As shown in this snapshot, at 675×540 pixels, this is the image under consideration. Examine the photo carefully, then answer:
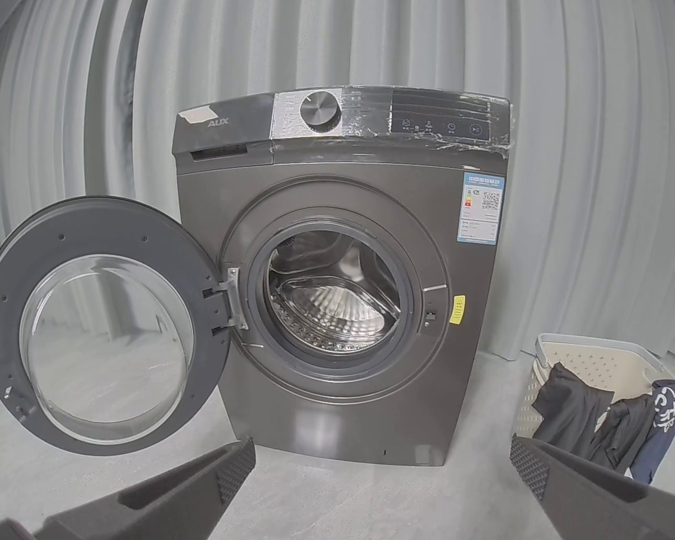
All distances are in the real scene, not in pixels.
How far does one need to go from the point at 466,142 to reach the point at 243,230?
1.303 feet

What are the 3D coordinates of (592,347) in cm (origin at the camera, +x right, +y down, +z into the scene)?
(69.6, 19.4, 53.3)

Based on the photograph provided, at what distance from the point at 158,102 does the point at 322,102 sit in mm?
1067

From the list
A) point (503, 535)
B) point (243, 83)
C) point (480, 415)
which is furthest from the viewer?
point (243, 83)

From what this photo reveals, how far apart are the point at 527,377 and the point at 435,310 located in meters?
0.816

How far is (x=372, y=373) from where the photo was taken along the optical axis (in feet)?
1.690

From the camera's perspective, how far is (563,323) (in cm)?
97.0

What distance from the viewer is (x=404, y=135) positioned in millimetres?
377

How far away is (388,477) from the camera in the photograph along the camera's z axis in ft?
1.858

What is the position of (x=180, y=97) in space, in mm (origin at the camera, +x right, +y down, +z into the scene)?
(-638, -697, 947)

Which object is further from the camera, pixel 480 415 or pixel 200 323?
pixel 480 415

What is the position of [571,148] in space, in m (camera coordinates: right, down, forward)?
(0.855, -0.496, 0.773)

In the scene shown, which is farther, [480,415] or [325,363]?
[480,415]

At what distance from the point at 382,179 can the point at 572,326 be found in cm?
117.9

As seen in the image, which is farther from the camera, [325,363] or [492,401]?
[492,401]

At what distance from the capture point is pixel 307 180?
0.441 meters

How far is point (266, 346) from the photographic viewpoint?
55.6 cm

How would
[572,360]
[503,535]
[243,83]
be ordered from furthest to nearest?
[243,83], [572,360], [503,535]

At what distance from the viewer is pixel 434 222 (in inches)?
16.21

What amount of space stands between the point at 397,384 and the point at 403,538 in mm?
357

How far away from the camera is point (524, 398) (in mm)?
586

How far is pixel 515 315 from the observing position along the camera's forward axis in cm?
95.4

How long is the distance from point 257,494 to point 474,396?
76.2cm
